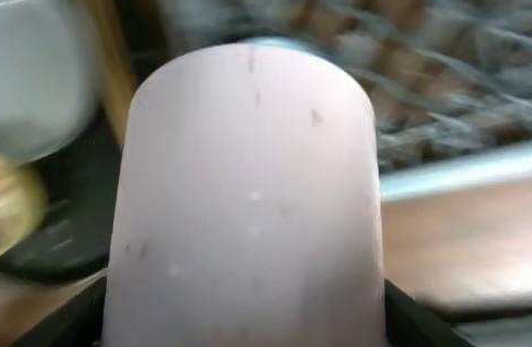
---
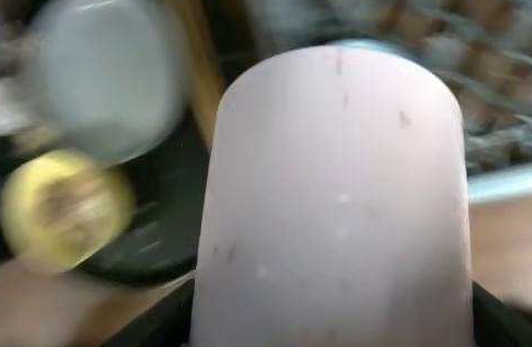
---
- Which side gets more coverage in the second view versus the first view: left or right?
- left
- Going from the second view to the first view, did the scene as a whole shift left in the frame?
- yes
